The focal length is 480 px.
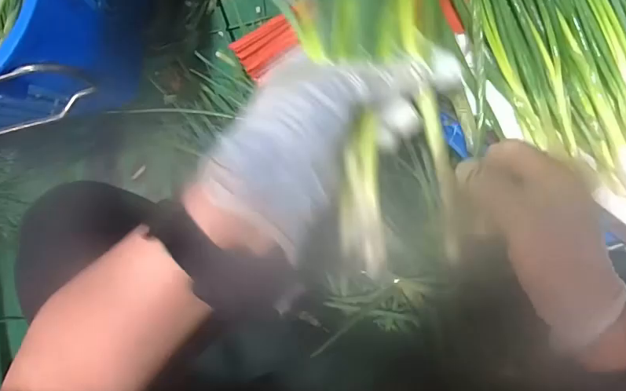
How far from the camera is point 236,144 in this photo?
0.739 ft

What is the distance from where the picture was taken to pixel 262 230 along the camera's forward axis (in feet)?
0.741

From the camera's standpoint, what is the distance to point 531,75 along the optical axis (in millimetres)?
321

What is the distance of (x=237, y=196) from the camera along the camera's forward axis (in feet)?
0.712
